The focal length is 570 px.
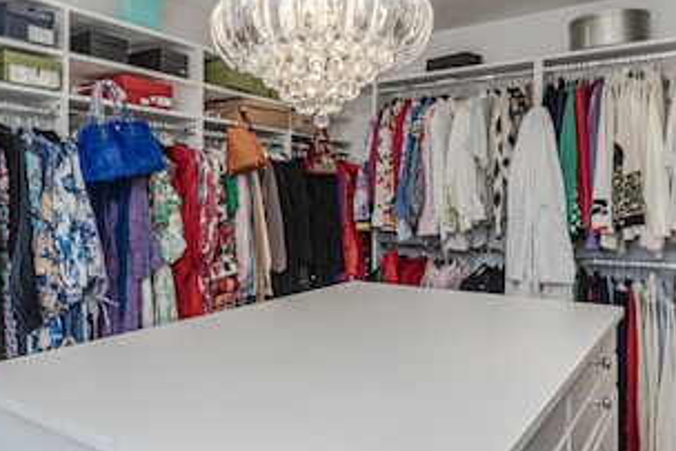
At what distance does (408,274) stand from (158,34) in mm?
2012

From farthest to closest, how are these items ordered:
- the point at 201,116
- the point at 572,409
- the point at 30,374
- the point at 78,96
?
the point at 201,116
the point at 78,96
the point at 572,409
the point at 30,374

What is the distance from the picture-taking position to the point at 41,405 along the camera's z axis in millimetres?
875

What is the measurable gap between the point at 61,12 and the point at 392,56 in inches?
54.7

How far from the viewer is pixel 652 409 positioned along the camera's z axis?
2.92 metres

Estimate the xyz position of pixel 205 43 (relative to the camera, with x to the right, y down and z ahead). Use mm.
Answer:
(-802, -1085, 3242)

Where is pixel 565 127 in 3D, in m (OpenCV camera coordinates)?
(1.05, -0.49, 3.06)

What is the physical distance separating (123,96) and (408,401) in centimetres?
186

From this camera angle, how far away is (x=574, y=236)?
3.13 metres

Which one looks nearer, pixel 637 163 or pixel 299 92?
pixel 299 92

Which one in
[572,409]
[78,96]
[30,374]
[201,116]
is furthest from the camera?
[201,116]

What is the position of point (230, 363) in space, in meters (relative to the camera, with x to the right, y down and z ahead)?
(-0.24, 0.28, 1.20)

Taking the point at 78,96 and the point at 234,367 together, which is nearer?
the point at 234,367

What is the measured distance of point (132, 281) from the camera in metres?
2.26

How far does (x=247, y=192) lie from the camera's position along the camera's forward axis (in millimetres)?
2921

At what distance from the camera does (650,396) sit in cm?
293

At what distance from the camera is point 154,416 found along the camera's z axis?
34.6 inches

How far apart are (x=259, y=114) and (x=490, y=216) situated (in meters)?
1.35

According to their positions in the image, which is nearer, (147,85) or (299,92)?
(299,92)

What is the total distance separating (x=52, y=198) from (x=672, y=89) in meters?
2.73

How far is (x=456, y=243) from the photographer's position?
11.0 ft

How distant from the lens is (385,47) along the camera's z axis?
1487 millimetres

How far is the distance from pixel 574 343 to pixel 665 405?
1.70 metres
